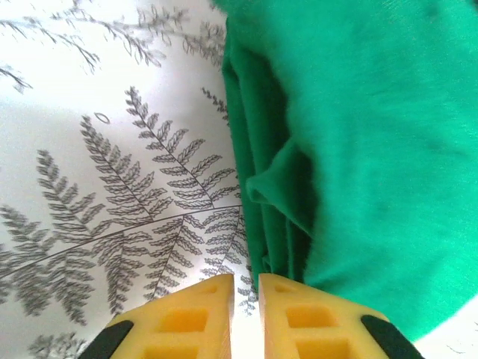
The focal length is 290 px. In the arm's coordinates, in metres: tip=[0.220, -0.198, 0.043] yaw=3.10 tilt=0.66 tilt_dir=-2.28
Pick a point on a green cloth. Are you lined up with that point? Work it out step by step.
Green cloth: pixel (352, 95)
Going straight down, the gripper lands at: (215, 266)
Gap right in the image ≈ 0.028 m
Gap up in the image ≈ 0.059 m
Image right, in the arm's axes = (cos(yaw), sin(yaw)) = (cos(3.10), sin(3.10)) = (-0.999, 0.042)
Image up, in the arm's axes = (-sin(yaw), cos(yaw)) = (-0.042, -0.999)
Move = gap right · image right + gap up · image up = 0.028 · (-0.999, 0.042) + 0.059 · (-0.042, -0.999) = (-0.030, -0.058) m
New position = tip + move = (0.220, -0.198) + (-0.030, -0.058) = (0.190, -0.256) m
Distance to move = √((-0.030)² + (-0.058)²) = 0.065 m
Lined up (within 0.02 m)? 0.065 ≥ 0.02, so no
